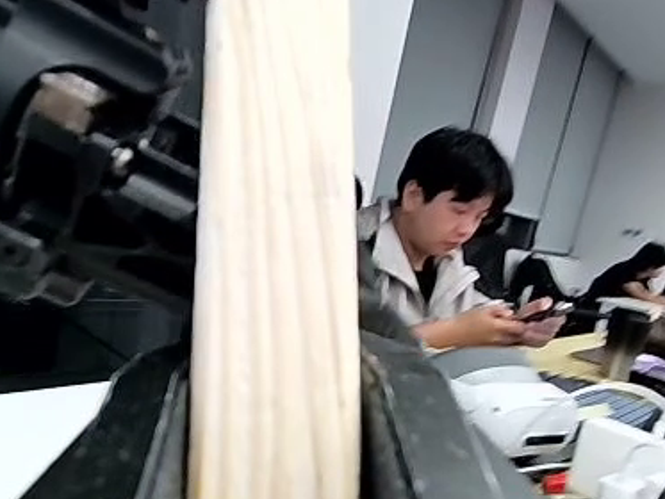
camera depth of the surface at (578, 442) (inches) ... 21.3
lens-to-surface at (459, 132) distance (inches) ... 44.7
viewer distance to the surface at (255, 310) (inches) ... 2.9
